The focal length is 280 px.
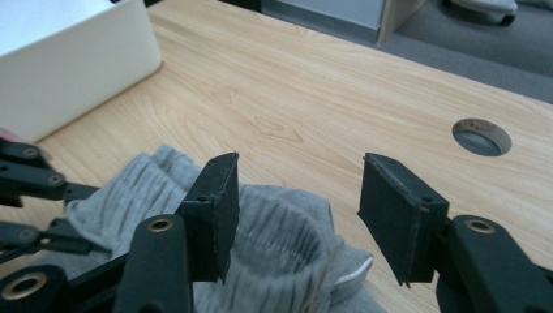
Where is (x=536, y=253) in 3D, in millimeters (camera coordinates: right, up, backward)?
(183, -68, -198)

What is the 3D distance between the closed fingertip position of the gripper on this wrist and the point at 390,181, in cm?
3.9

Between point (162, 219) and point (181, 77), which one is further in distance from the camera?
point (181, 77)

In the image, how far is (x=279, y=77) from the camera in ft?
1.141

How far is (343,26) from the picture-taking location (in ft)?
4.992

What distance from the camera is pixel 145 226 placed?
0.066m

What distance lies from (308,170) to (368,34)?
143.6 cm

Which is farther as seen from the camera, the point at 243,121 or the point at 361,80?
the point at 361,80

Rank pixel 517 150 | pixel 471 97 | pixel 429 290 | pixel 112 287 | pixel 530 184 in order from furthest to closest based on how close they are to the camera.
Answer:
pixel 471 97 → pixel 517 150 → pixel 530 184 → pixel 429 290 → pixel 112 287

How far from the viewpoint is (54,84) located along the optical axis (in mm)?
285

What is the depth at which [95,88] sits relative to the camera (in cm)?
32.0

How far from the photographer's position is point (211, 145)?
28.4cm

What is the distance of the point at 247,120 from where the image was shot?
30.3 cm

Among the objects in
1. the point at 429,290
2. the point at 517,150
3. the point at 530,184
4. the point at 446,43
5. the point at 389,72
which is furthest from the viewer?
the point at 446,43

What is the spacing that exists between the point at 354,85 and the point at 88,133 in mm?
302

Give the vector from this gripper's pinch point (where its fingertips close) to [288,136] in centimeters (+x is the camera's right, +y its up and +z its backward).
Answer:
(0.4, 2.7, -17.3)

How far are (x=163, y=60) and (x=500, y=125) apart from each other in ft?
1.330

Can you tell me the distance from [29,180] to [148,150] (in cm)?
13.2

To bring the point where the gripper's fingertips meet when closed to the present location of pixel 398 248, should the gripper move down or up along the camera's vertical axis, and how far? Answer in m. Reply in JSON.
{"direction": "down", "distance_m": 0.019}

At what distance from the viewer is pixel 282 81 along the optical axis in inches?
13.48

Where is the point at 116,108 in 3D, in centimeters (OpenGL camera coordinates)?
(-18.7, 5.6, -33.1)

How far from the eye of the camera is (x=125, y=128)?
310 millimetres

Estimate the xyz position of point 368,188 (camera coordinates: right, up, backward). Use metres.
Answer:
(0.031, -0.011, -0.095)

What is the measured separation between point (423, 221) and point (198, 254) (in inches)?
2.21

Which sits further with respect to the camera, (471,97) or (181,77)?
(181,77)

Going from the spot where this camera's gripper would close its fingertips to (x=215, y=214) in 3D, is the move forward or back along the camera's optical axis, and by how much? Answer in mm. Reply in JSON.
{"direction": "back", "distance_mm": 42}

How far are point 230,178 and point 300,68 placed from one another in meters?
0.298
